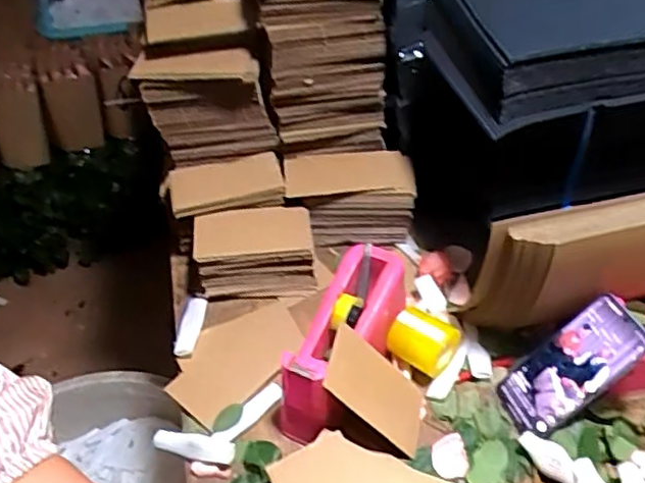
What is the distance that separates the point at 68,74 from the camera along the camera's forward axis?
1953 millimetres

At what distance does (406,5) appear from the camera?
2.514 ft

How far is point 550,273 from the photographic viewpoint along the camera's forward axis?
605 mm

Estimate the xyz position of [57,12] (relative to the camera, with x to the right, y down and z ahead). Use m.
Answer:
(-1.040, -0.900, 2.527)

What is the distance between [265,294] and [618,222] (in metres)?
0.416

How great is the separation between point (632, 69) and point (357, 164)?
14.22 inches

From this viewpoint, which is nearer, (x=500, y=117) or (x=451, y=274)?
(x=500, y=117)

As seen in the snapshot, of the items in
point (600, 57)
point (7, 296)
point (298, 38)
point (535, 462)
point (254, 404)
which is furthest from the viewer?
point (7, 296)

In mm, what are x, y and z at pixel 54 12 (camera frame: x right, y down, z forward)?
(-1059, -906, 2543)

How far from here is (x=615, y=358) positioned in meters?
0.602

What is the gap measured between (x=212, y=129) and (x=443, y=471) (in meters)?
0.502

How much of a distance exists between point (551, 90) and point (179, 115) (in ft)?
1.521

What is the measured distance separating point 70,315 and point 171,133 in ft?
4.338

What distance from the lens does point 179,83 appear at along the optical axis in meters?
0.813

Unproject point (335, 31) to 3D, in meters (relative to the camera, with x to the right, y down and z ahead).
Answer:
(0.016, -0.256, 0.770)

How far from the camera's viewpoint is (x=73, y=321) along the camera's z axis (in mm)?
1961

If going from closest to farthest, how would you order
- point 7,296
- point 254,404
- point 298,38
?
point 254,404
point 298,38
point 7,296

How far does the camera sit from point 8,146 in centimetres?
193.0

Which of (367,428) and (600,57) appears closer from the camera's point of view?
(600,57)

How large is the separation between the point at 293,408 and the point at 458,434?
172 mm

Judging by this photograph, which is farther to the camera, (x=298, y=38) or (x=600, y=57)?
(x=298, y=38)

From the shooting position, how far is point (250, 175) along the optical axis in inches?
32.83

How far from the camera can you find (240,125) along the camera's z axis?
84.5cm
